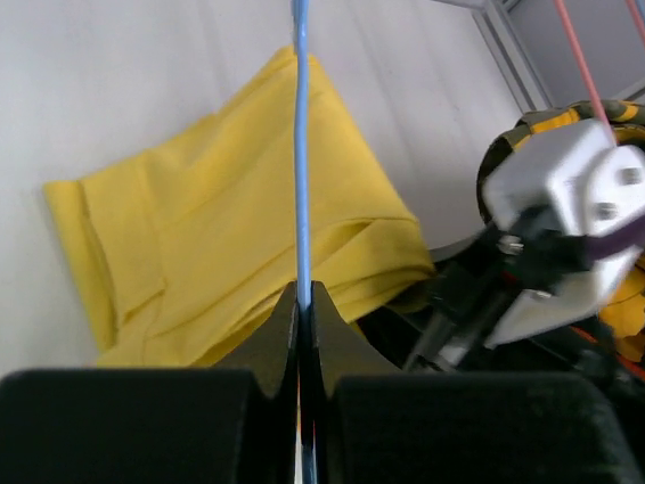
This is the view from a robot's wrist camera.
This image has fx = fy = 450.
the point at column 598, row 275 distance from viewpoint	0.135 m.
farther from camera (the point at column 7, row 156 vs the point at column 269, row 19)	The point at column 269, row 19.
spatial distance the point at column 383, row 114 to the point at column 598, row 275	0.494 m.
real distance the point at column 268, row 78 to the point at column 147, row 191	0.139 m.
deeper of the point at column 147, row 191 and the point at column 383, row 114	The point at column 383, row 114.
